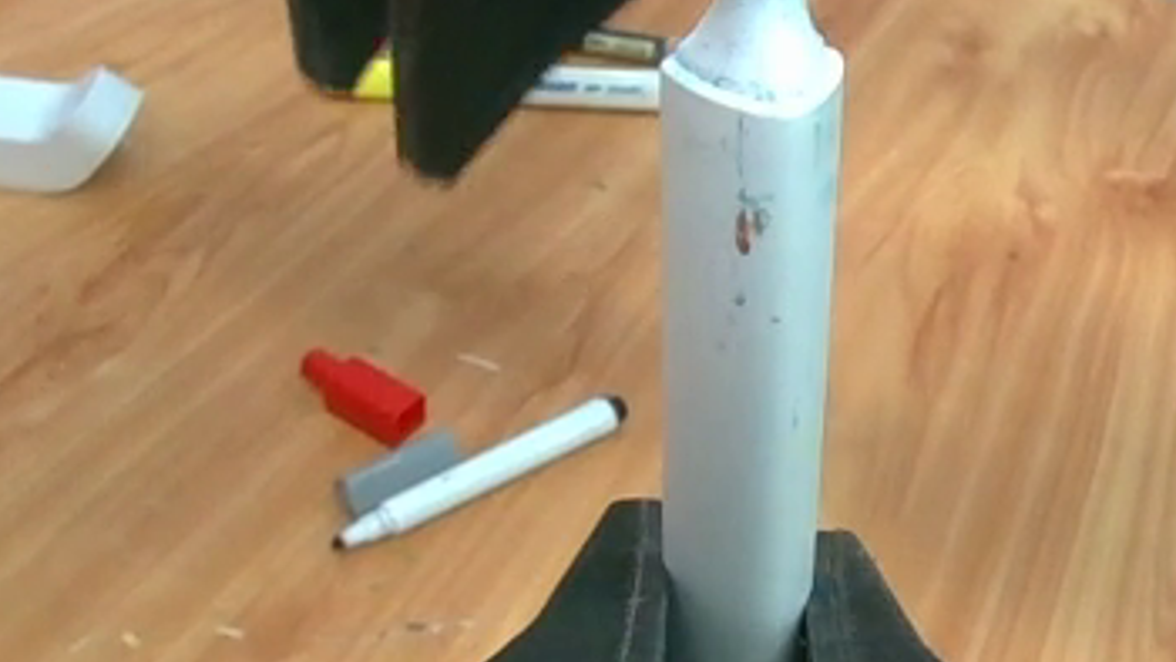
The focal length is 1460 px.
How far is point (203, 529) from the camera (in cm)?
34.3
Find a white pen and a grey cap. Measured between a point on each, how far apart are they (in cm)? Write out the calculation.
White pen: pixel (539, 445), depth ≈ 36.9 cm
Grey cap: pixel (421, 458), depth ≈ 36.1 cm
Offset across the image ≈ 2.8 cm
Depth offset = 36.9 − 36.1 = 0.8 cm
Total distance = √(offset across the image² + depth offset²) = √(2.8² + 0.8²) = 2.9 cm
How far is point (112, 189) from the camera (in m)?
0.427
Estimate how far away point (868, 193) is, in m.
0.485
